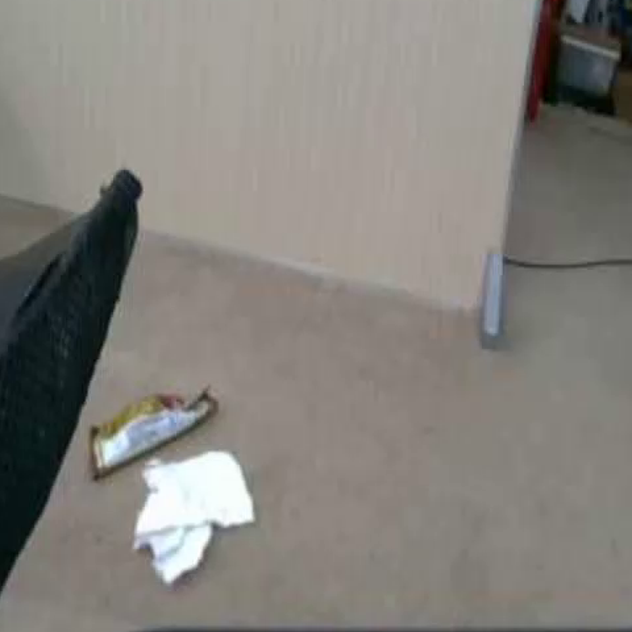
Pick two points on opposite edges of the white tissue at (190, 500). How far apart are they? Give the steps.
True span ≈ 15.7 cm
Edge pixels: (134, 545), (238, 462)
Apparent span = √((238 − 134)² + (545 − 462)²) = 133 px
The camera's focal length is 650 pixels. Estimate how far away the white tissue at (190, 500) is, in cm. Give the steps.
Depth = focal length × true span / apparent span = 650 × 15.7 / 133 = 76.7 cm
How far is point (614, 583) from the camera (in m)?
0.804
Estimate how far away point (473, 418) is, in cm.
105.1
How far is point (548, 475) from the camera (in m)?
0.959
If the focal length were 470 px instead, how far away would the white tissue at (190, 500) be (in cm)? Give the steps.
Depth = focal length × true span / apparent span = 470 × 15.7 / 133 = 55.5 cm
